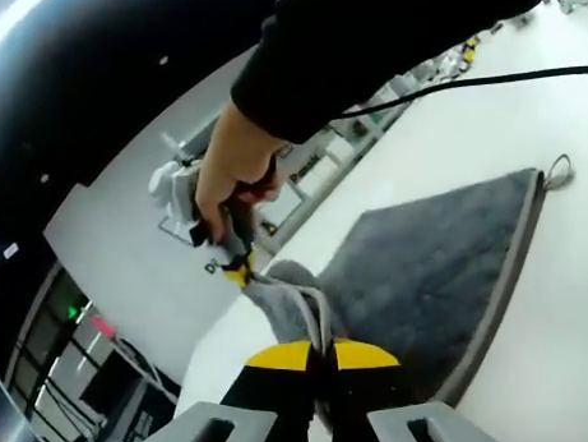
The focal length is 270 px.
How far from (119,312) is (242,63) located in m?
3.131

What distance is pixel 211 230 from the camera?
30.9 cm

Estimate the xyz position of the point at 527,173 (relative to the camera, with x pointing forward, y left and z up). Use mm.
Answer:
(177, -212, 44)

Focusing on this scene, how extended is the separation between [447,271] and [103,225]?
115.64 inches

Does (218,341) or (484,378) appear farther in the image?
(218,341)

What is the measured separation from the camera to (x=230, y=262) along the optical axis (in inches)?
13.45

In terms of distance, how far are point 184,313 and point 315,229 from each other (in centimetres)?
210.7

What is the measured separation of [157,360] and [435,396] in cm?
276.5

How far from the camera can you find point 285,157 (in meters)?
2.891

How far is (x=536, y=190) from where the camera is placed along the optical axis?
0.520 feet

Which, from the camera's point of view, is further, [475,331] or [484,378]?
[475,331]

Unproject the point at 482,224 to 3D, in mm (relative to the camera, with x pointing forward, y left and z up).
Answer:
(199, -167, -3)

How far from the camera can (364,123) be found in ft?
8.197

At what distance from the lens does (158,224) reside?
98.16 inches

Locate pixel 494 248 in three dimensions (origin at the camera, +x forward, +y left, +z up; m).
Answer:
(0.167, -0.154, -0.022)

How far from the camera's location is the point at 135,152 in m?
2.503

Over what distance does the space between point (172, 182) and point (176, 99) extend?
9.673 ft

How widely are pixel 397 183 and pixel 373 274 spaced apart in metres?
0.282

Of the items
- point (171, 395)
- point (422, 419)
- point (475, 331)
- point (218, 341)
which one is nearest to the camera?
point (422, 419)

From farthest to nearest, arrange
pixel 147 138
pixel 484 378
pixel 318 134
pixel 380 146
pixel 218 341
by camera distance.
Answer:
pixel 318 134
pixel 147 138
pixel 380 146
pixel 218 341
pixel 484 378

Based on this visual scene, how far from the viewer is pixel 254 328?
546 millimetres

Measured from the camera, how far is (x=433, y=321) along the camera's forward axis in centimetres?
17.3
